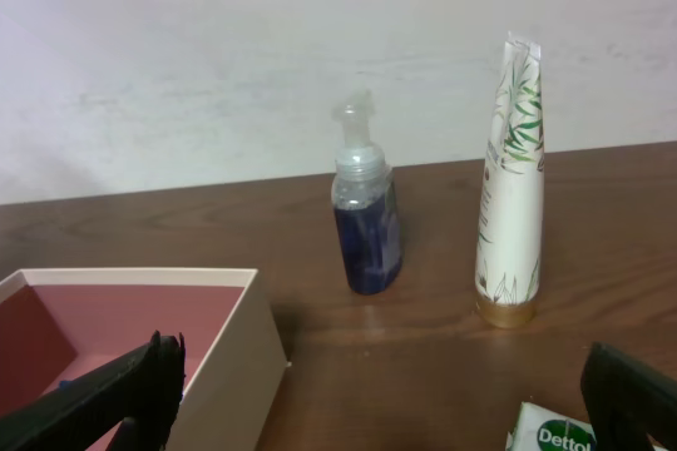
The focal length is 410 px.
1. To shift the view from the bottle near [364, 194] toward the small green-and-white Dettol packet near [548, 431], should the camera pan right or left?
Right
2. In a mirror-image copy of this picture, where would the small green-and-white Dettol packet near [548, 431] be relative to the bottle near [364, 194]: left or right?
Left
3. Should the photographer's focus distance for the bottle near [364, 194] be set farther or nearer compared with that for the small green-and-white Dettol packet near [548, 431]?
Farther
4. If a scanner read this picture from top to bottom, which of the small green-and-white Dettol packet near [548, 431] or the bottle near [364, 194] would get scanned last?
The small green-and-white Dettol packet
